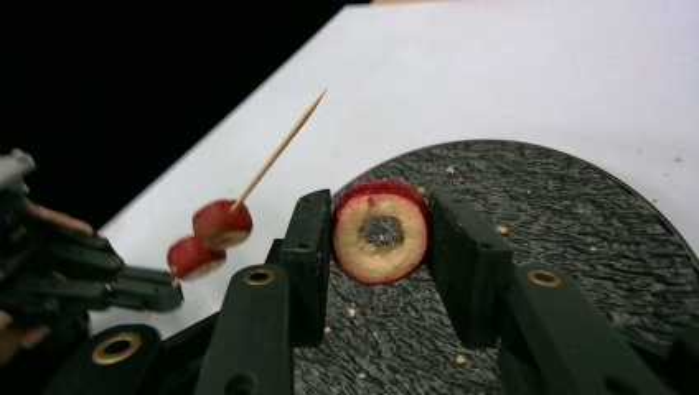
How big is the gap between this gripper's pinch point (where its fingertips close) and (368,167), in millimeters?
182

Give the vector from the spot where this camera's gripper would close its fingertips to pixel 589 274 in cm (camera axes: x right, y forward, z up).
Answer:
(9.6, 4.3, -2.7)

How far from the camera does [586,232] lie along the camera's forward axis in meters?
0.17

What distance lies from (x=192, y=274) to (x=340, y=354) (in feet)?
0.30

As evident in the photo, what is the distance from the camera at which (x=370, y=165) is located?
293 mm

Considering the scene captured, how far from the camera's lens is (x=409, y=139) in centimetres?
28.9

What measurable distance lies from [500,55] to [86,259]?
347mm

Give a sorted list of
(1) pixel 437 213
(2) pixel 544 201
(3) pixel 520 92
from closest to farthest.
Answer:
(1) pixel 437 213 < (2) pixel 544 201 < (3) pixel 520 92

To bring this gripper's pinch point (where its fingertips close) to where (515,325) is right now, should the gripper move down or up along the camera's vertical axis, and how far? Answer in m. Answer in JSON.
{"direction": "down", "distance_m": 0.017}

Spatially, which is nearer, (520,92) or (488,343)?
(488,343)

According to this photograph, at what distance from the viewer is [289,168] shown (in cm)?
34.7

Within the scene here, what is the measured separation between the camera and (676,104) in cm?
19.9

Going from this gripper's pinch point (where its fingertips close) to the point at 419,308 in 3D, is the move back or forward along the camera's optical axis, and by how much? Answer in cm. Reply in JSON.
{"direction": "forward", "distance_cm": 7.5}

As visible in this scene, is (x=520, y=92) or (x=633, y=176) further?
(x=520, y=92)

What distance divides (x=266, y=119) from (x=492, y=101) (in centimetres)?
27.3

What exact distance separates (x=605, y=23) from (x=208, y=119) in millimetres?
944

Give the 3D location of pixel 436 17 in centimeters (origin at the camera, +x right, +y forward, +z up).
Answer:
(9.8, 40.0, 20.2)

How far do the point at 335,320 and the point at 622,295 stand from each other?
5.38 inches

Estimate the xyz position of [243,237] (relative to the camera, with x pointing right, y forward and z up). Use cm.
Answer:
(-5.6, 19.0, -2.2)

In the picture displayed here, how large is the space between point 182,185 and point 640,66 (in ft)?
1.48

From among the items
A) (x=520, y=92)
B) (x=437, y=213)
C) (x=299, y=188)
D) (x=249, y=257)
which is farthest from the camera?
(x=299, y=188)

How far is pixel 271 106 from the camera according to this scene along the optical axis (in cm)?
45.9

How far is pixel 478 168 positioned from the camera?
0.21m

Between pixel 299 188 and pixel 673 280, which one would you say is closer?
pixel 673 280

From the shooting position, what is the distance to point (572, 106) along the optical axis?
232 mm

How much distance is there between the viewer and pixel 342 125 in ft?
1.15

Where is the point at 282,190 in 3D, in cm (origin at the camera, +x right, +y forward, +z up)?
(-6.1, 33.0, 0.6)
